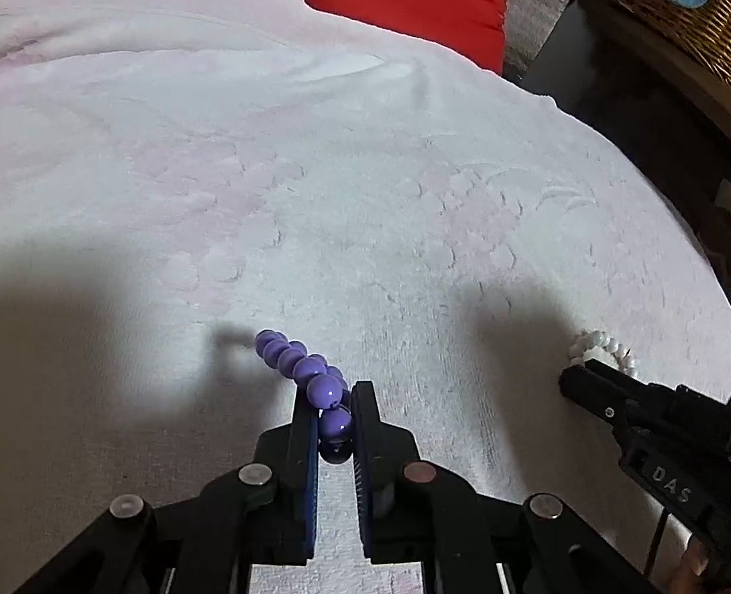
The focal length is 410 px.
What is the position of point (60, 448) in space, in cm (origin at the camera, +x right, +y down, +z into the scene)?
(-10.7, 5.5, 10.9)

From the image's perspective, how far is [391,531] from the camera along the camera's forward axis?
0.070 metres

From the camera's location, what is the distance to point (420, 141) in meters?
0.310

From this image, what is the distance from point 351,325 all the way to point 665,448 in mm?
151

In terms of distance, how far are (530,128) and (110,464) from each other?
0.515 metres

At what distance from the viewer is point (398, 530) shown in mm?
71

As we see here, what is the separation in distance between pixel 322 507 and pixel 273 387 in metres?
0.051

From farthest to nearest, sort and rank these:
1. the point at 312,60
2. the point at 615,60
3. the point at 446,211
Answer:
1. the point at 615,60
2. the point at 312,60
3. the point at 446,211

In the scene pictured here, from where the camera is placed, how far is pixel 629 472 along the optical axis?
132mm

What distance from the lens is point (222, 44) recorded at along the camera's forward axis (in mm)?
327

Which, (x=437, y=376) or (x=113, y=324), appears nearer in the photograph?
(x=113, y=324)

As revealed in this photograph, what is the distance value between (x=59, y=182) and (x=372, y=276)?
181 mm

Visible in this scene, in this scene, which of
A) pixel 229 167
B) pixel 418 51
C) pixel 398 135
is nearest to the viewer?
pixel 229 167

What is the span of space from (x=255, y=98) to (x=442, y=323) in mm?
217

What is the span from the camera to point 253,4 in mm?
353

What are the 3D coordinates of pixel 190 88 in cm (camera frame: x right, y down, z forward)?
(-13.2, -16.2, 26.8)

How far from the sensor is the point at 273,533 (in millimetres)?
68

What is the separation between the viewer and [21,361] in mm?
119

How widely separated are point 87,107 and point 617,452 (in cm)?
41.2

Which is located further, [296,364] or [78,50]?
[78,50]

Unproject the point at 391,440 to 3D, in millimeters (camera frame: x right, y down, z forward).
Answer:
(7, 34, 94)

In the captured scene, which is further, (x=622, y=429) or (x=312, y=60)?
(x=312, y=60)

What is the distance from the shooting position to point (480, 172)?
31.0cm
